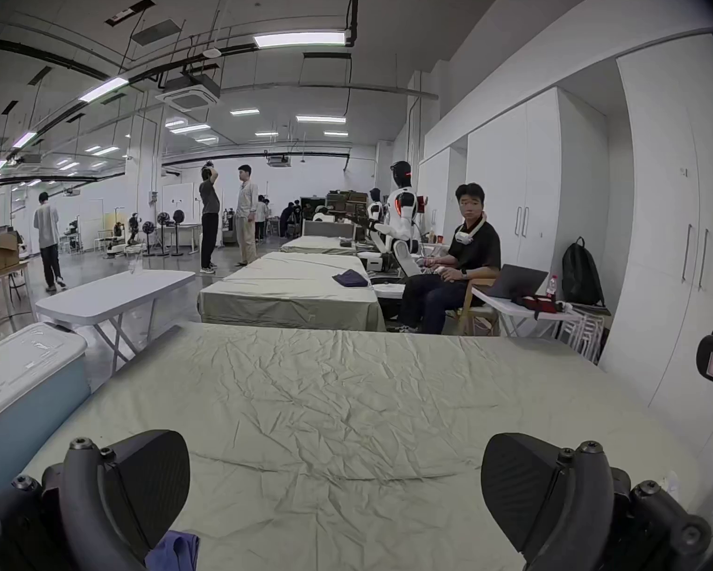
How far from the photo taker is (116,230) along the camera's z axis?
517.5 cm

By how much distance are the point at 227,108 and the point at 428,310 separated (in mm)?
7659

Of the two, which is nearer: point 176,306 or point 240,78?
point 176,306

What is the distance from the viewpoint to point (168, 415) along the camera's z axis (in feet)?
1.631

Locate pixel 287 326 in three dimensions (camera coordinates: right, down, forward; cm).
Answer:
(-41.1, 24.4, 154.1)

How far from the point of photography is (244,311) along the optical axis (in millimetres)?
1506

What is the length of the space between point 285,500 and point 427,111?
7.239 m

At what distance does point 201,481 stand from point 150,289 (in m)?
0.692

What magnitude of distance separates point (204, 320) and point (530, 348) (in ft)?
6.037

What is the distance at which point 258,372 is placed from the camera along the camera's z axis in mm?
756

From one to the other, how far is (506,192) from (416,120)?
16.011ft

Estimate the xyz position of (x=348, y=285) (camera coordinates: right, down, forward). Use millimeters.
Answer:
(-56, -2, 1896)

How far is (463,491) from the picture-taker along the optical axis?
0.406 metres

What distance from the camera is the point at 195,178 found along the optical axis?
6363 mm

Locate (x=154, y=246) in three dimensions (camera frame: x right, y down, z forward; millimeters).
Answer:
(-5259, -1110, 5612)

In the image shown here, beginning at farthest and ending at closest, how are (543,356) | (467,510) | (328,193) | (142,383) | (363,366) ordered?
(328,193)
(543,356)
(363,366)
(142,383)
(467,510)

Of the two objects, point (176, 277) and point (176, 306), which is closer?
point (176, 277)

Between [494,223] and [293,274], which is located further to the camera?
[494,223]

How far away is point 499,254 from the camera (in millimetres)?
1647

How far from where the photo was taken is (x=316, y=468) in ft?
1.481

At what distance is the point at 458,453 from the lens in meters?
0.513

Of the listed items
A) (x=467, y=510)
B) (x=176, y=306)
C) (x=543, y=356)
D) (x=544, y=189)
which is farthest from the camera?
(x=176, y=306)

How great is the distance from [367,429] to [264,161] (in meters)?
7.781
